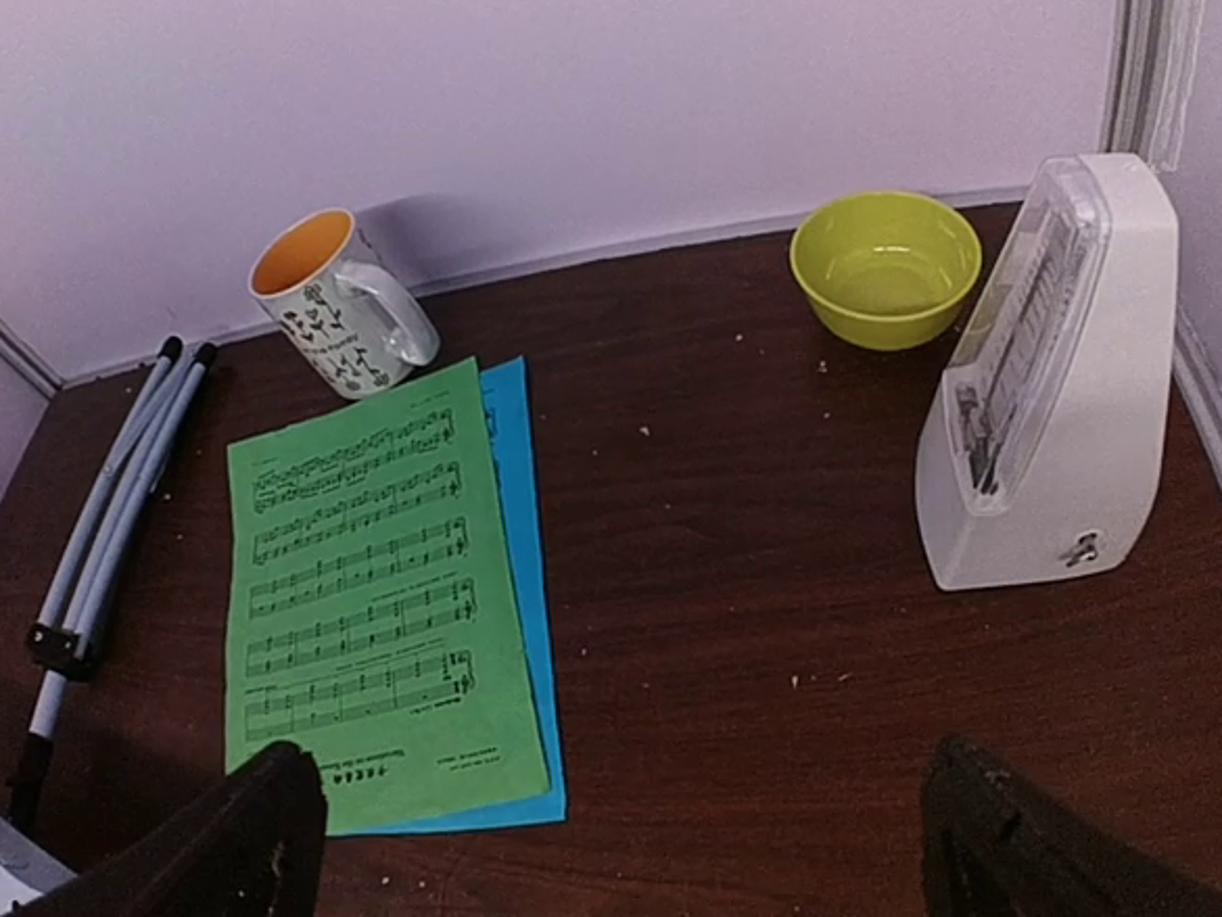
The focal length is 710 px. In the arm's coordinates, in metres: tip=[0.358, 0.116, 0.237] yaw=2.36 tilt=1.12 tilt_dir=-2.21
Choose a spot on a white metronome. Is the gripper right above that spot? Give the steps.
White metronome: pixel (1058, 383)
Where the gripper would land: (768, 858)
Offset right in the picture ≈ 0.131 m
Offset up in the picture ≈ 0.122 m
Picture right, in the arm's axes = (cos(yaw), sin(yaw)) = (cos(2.36), sin(2.36)) = (-0.710, 0.704)
Picture up, in the arm's axes = (-sin(yaw), cos(yaw)) = (-0.704, -0.710)
Move = offset right × picture right + offset up × picture up = 0.131 × (-0.710, 0.704) + 0.122 × (-0.704, -0.710) = (-0.179, 0.006) m
Goal = tip + move = (0.358, 0.116) + (-0.179, 0.006) = (0.179, 0.122) m
Distance to move = √((-0.179)² + 0.006²) = 0.179 m
Lined up (within 0.02 m)? 0.179 ≥ 0.02, so no
